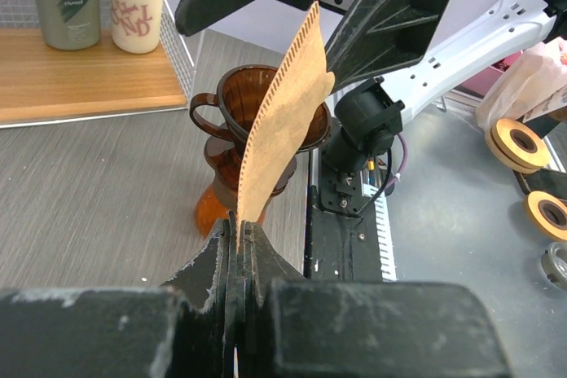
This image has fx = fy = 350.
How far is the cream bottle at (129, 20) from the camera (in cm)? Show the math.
Actual size ≈ 7.4 cm
Edges: (112, 20), (160, 20)
Size in pixels = 160 - 112 = 48 px
Depth = focal length · actual size / size in pixels = 350 · 7.4 / 48 = 54.0 cm
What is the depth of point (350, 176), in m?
0.560
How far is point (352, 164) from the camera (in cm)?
54.1
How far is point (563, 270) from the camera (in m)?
0.560
